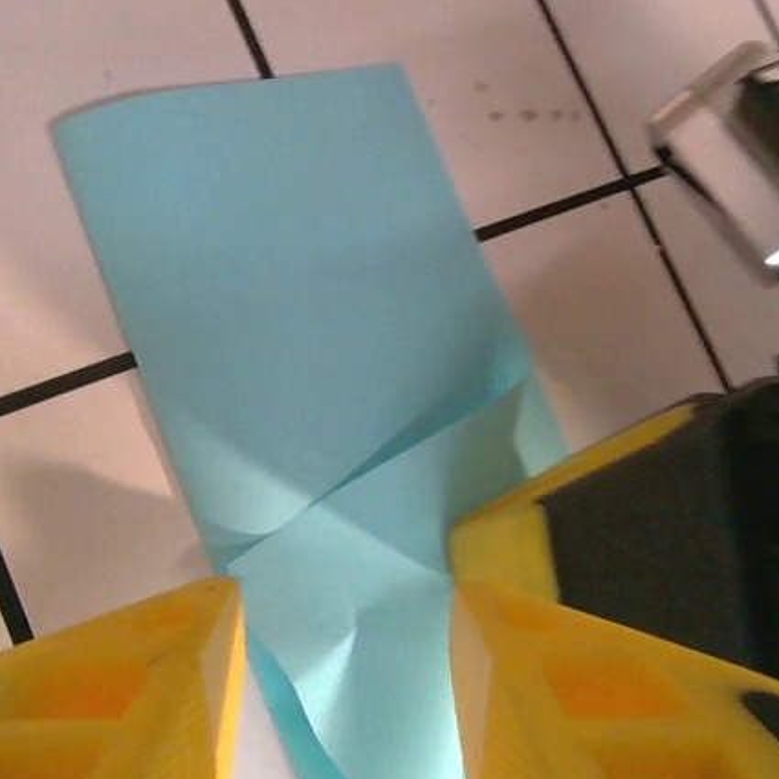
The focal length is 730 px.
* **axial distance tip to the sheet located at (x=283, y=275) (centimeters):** 10
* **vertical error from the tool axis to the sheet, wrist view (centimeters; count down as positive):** -1
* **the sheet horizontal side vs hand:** left
